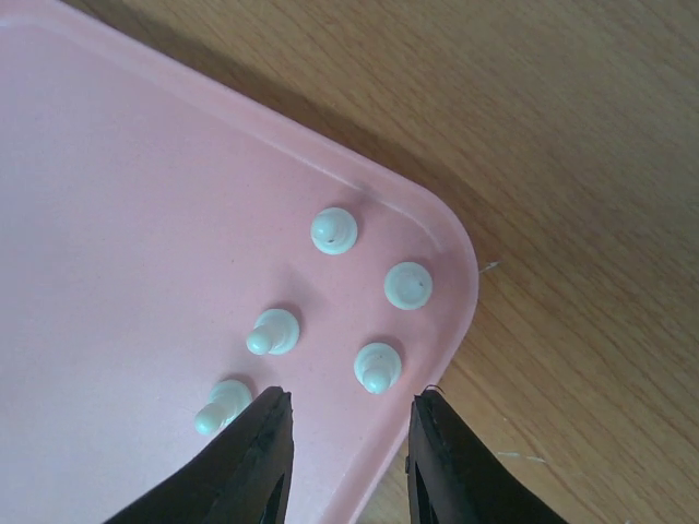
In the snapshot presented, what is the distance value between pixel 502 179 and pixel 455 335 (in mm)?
55

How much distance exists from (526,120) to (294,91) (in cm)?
8.1

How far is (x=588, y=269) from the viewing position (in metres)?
0.14

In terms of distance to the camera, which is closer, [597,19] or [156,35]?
[597,19]

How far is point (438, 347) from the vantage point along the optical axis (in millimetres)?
142

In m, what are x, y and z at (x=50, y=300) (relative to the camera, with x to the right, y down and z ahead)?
(-0.116, 0.015, 0.164)

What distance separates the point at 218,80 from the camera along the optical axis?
0.15m

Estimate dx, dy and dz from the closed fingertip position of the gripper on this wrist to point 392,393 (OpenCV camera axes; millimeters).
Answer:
(14, 11, 51)

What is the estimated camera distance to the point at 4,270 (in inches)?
6.55

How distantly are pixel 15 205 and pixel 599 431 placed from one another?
0.23 meters

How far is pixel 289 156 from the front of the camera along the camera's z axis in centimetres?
15.0

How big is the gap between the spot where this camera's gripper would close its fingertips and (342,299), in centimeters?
5.7

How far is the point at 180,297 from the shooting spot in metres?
0.16

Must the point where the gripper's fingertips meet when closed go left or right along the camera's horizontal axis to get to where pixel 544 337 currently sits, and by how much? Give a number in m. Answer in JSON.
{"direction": "right", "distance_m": 0.064}

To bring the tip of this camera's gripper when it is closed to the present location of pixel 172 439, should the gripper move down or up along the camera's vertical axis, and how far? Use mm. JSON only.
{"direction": "down", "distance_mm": 33}

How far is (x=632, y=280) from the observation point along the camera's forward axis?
0.14 metres

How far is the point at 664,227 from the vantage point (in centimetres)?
13.7

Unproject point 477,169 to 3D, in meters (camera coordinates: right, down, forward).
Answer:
(0.043, -0.031, 0.144)

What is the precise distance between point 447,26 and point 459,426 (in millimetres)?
131

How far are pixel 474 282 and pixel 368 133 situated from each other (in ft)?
0.20

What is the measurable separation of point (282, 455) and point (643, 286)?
0.12m

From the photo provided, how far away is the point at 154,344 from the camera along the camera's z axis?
0.16m

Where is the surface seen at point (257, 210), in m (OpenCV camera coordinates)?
(-0.033, -0.018, 0.152)
